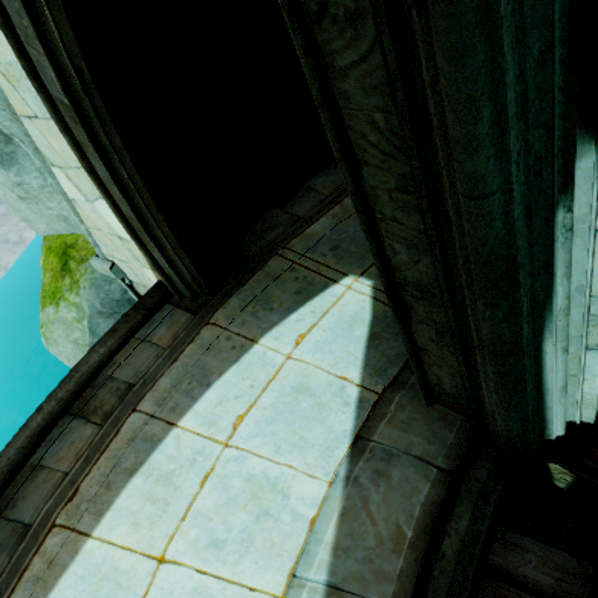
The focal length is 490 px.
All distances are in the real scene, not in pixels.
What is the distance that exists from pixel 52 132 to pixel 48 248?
356 cm

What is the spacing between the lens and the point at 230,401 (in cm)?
395

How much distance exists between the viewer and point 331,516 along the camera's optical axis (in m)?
2.96

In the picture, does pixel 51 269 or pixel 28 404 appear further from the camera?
pixel 28 404

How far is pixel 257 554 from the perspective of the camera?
298 cm

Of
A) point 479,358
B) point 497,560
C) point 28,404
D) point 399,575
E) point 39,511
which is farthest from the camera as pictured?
point 28,404

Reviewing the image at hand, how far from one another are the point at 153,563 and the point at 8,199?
561cm

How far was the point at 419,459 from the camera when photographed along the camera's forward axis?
297cm

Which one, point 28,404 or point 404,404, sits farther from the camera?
point 28,404

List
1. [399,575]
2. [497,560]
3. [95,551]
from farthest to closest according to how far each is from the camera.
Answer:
[95,551]
[497,560]
[399,575]

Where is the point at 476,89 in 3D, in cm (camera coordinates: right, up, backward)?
(48, 56, -130)

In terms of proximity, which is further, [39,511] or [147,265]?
[147,265]

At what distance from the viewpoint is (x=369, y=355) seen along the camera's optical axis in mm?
3715

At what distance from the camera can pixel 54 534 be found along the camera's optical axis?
3.72 meters

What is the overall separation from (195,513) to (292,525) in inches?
29.5

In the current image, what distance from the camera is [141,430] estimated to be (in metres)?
4.10

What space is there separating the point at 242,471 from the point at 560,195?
8.97 ft

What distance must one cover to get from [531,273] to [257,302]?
3.13 meters

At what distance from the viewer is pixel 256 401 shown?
3.84 meters

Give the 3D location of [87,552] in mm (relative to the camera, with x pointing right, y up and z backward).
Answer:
(-1422, -1759, -3496)

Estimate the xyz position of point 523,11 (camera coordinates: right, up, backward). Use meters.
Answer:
(0.58, 0.73, -1.23)

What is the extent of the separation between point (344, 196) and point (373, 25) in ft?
12.7

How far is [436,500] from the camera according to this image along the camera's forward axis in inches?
108
